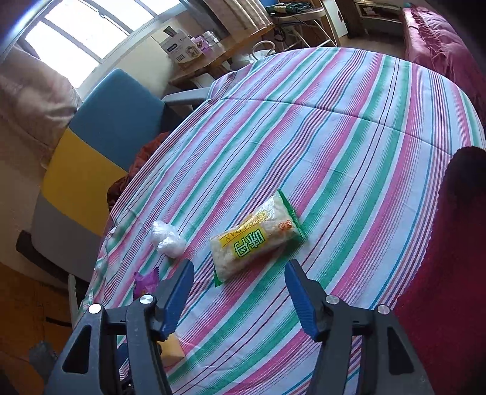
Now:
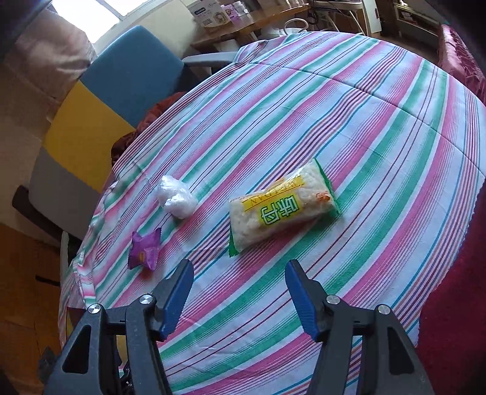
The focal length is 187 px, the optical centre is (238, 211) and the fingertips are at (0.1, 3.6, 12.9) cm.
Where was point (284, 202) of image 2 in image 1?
[252, 236]
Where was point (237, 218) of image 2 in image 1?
[217, 253]
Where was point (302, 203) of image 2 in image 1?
[267, 235]
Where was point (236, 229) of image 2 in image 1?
[217, 263]
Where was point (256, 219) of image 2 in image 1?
[231, 253]
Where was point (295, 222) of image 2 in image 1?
[263, 252]
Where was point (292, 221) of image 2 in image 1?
[260, 251]
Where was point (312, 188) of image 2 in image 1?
[275, 220]
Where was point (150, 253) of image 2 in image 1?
[150, 290]
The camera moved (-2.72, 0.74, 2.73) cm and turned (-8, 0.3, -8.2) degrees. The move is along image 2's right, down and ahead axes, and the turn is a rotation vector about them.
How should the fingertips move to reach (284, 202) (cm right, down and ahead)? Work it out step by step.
Match in image 1: (252, 236)
Lens distortion: small
Corrected for the turn = (252, 236) rotated by (8, -0.3, 8.2) degrees = (249, 211)
Parallax in x = 249 - 284 = -35 px
Pixels from centre = 249 - 238 = 11 px
Depth = (focal length · move right - pixels from centre · move ahead) / parallax = (187 · (-2.72) - 11 · 2.73) / (-35) = (-508.64 - 30.03) / (-35) = -538.67 / (-35) = 15.4 cm
Right of the camera = (x - centre x) · depth / focal length = (284 - 238) · 15.4 / 187 = 3.8 cm
Down from the camera = (y - centre y) · depth / focal length = (202 - 211) · 15.4 / 187 = -0.7 cm
Offset = (right, down, depth) - fingertips = (3.8, -0.7, 15.4) - (0.1, 3.6, 12.9) = (3.7, -4.3, 2.5) cm
Between the fingers? no
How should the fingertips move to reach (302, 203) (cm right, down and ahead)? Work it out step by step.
Match in image 1: (267, 235)
Lens distortion: small
Corrected for the turn = (267, 235) rotated by (8, -0.3, 8.2) degrees = (264, 213)
Parallax in x = 264 - 302 = -38 px
Pixels from centre = 264 - 238 = 26 px
Depth = (focal length · move right - pixels from centre · move ahead) / parallax = (187 · (-2.72) - 26 · 2.73) / (-38) = (-508.64 - 70.98) / (-38) = -579.62 / (-38) = 15.3 cm
Right of the camera ≈ 5.4 cm
Down from the camera ≈ -0.7 cm
Offset = (right, down, depth) - fingertips = (5.4, -0.7, 15.3) - (0.1, 3.6, 12.9) = (5.3, -4.3, 2.4) cm
Between the fingers? no
